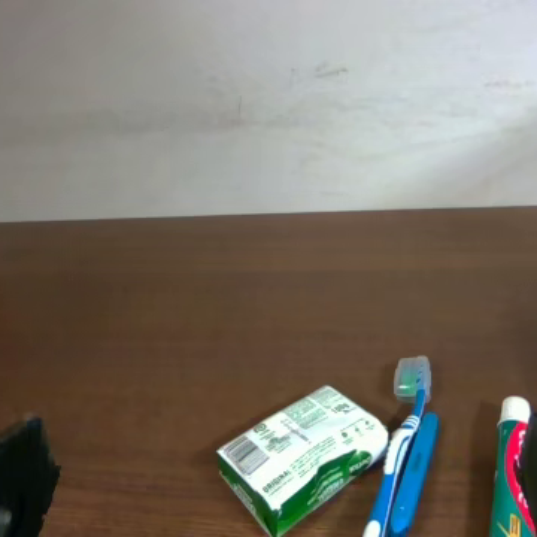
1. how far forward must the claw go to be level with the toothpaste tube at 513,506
9.3cm.
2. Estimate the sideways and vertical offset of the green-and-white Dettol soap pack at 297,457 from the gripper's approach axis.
Right: 0.4cm; down: 13.1cm.
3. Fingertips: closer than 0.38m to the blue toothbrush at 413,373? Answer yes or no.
Yes.
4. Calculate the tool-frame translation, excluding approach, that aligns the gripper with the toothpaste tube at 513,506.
Right: 11.2cm; down: 14.0cm.
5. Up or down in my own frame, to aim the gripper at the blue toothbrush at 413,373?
Down.
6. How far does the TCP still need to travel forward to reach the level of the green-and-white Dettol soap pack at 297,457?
11.6cm.
